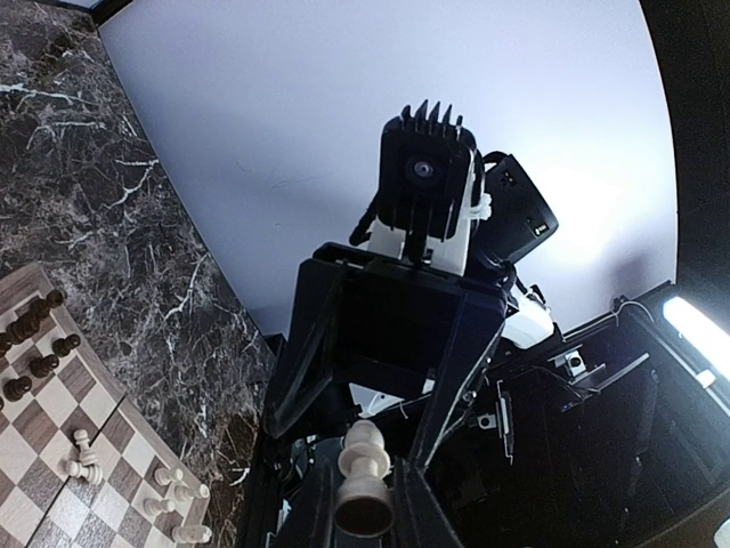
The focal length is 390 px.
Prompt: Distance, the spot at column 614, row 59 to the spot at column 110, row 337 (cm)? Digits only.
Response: 90.5

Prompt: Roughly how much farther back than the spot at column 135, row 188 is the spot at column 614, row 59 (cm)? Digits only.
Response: 8.2

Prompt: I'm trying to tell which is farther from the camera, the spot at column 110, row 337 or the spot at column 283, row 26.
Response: spot at column 283, row 26

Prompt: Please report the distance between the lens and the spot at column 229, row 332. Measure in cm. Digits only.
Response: 58.8

